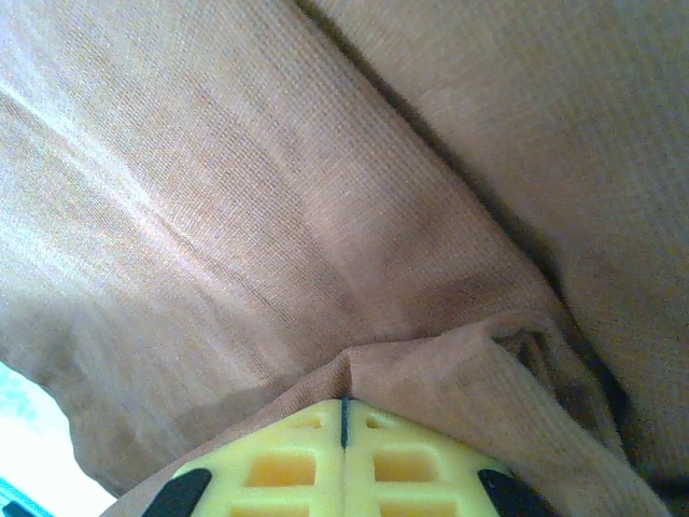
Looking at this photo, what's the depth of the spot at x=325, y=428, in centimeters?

7.8 cm.

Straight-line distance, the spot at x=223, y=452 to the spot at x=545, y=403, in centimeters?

About 5.3 cm apart.

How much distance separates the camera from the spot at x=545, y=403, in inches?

Its depth is about 2.6 in.

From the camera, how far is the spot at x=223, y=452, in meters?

It's 0.069 m away.

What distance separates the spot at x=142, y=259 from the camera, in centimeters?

That's 12.3 cm.

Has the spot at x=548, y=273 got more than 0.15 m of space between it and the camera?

Nope

